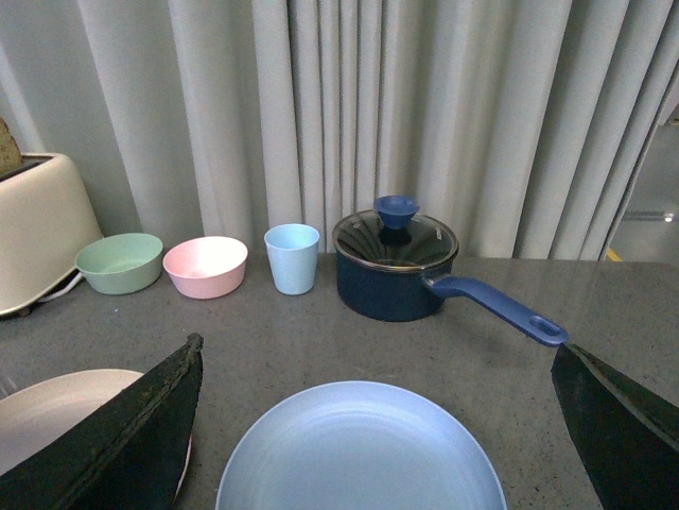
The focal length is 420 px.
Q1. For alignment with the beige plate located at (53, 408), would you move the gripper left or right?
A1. left

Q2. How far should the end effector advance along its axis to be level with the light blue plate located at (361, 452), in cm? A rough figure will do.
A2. 17 centimeters

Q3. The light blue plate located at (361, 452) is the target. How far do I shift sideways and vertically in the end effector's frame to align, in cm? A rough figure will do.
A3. right 1 centimeter, then down 27 centimeters

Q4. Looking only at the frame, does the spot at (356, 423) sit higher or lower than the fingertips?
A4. lower

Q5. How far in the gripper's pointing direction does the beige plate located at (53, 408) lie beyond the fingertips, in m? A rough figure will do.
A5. 0.20 meters

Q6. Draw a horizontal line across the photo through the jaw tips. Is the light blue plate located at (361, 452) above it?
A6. no

